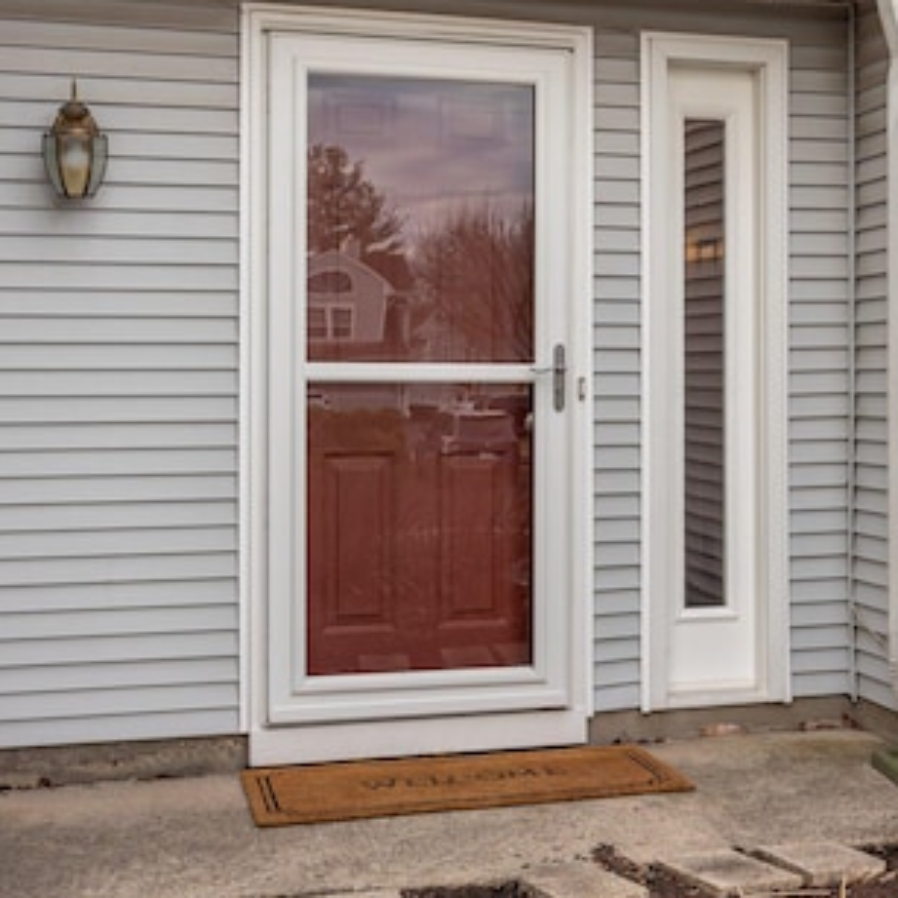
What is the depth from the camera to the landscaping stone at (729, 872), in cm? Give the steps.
Opposite edges: (670, 872), (796, 873)
True span across the view: about 27.3 cm
Span in the image = sqrt((796 - 670)^2 + (873 - 872)^2) = 126 px
Focal length: about 1400 px
Depth = focal length * true span / span in the image = 1400 * 27.3 / 126 = 303.3 cm
